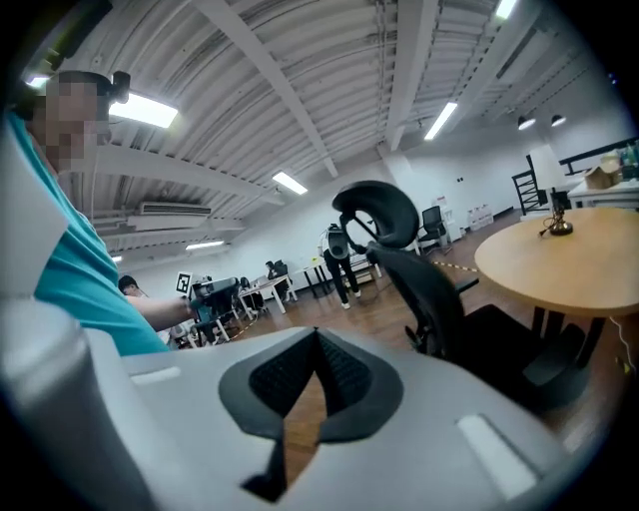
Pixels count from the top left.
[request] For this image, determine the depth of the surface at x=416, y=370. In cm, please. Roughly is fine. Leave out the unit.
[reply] 5
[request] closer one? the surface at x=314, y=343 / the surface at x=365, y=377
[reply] surface at x=365, y=377
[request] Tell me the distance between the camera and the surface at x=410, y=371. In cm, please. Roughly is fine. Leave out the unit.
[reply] 5
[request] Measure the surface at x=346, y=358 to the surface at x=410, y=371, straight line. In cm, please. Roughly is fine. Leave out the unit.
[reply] 3
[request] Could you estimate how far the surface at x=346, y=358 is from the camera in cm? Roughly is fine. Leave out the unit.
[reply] 7
